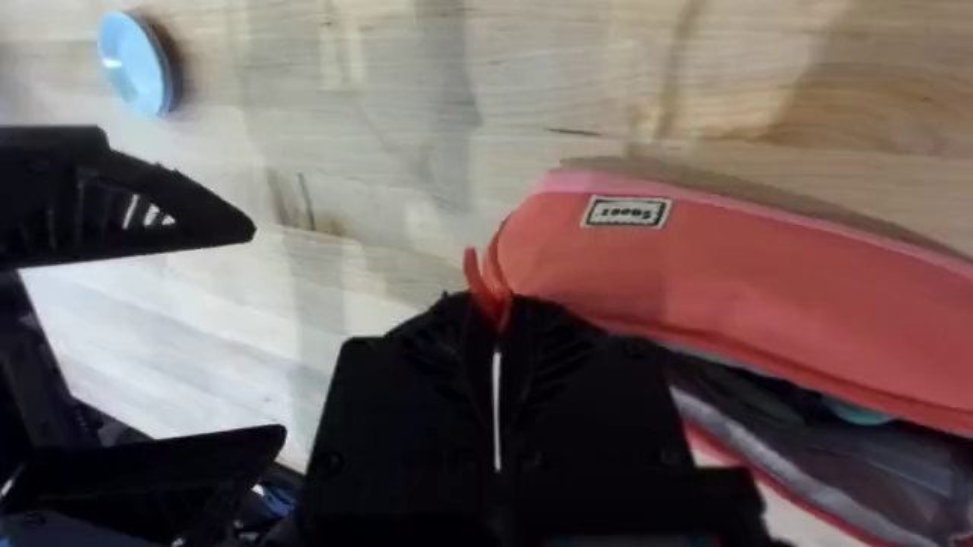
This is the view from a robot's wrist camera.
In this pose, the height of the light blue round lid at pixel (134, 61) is 17 mm.
